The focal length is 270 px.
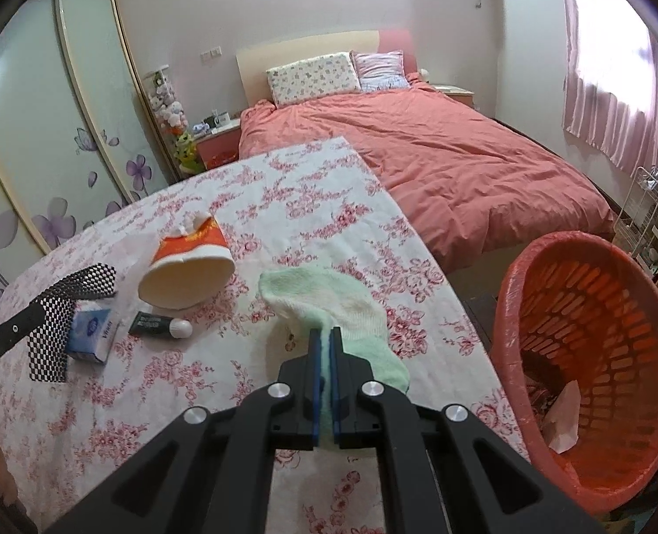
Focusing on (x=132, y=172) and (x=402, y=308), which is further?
(x=132, y=172)

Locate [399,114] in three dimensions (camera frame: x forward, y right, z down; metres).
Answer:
(1.306, 0.397, -0.857)

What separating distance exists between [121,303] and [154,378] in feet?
0.386

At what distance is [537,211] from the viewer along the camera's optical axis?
1.952ft

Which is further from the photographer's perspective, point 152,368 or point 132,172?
point 132,172

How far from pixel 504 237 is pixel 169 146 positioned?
8.119 ft

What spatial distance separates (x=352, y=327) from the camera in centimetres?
13.5

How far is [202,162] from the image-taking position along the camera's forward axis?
6.566 ft

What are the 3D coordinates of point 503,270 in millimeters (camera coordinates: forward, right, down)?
(672, 509, 7)

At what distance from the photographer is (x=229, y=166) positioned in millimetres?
405

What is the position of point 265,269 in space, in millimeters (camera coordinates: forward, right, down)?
(221, -53, 2)

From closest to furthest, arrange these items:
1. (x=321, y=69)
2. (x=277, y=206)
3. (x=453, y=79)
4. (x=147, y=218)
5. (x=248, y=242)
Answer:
1. (x=248, y=242)
2. (x=277, y=206)
3. (x=147, y=218)
4. (x=321, y=69)
5. (x=453, y=79)

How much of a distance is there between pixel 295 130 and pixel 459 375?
138.9cm

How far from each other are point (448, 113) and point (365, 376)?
63.96 inches

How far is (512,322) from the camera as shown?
15.9 cm

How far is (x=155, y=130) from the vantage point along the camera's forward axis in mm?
1771

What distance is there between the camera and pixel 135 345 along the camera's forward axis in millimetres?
184

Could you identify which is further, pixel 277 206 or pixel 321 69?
pixel 321 69

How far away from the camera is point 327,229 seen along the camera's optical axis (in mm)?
245

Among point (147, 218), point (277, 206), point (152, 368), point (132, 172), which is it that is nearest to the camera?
point (152, 368)

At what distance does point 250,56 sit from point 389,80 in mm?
1132

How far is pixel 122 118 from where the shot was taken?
132.5cm

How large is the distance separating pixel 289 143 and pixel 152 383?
118.1 centimetres
